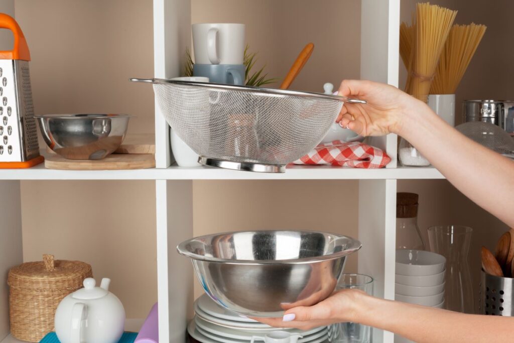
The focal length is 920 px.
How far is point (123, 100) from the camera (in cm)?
198.0
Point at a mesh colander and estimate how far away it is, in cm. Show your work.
Position in the image: (246, 122)
Opposite edges: (133, 79), (363, 101)
Apparent size = sqrt((363 - 133)^2 + (101 - 79)^2) = 231 px
Actual size ≈ 29.9 cm
Depth = focal length * actual size / apparent size = 920 * 29.9 / 231 = 119.1 cm
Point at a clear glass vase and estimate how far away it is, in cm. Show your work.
Position in the image: (455, 265)
Opposite edges: (447, 225), (464, 313)
Apparent size = sqrt((464 - 447)^2 + (313 - 225)^2) = 90 px
Actual size ≈ 17.5 cm
Depth = focal length * actual size / apparent size = 920 * 17.5 / 90 = 178.9 cm
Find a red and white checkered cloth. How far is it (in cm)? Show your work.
Position in the image: (345, 155)
Opposite edges: (293, 162), (389, 157)
Apparent size = sqrt((389 - 293)^2 + (162 - 157)^2) = 96 px
Actual size ≈ 16.6 cm
Depth = focal length * actual size / apparent size = 920 * 16.6 / 96 = 159.1 cm
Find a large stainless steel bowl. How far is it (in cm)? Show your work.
Position in the image: (268, 268)
Opposite edges: (195, 271), (343, 266)
Apparent size = sqrt((343 - 195)^2 + (271 - 266)^2) = 148 px
Actual size ≈ 21.1 cm
Depth = focal length * actual size / apparent size = 920 * 21.1 / 148 = 131.2 cm
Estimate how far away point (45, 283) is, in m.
1.755
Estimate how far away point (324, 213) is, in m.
2.029
